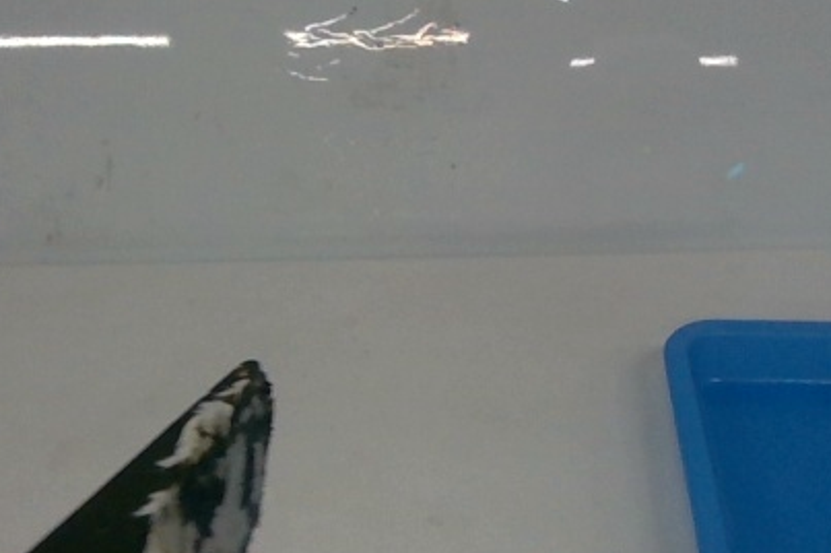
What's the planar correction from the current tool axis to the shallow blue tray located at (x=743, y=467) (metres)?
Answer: right 0.113 metres / down 0.275 metres
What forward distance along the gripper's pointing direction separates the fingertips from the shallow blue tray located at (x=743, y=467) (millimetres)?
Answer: 233 millimetres
